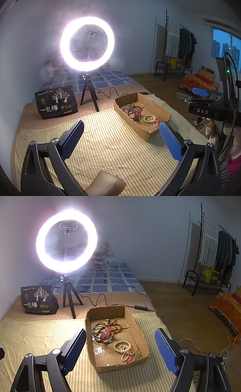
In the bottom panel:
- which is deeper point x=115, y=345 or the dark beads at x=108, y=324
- the dark beads at x=108, y=324
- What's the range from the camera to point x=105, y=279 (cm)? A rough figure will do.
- 96 cm
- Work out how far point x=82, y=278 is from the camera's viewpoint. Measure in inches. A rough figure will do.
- 38 in
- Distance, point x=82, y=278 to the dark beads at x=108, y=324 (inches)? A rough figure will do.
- 27 in
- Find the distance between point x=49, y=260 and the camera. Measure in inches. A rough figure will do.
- 14 in
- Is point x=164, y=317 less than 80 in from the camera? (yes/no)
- yes
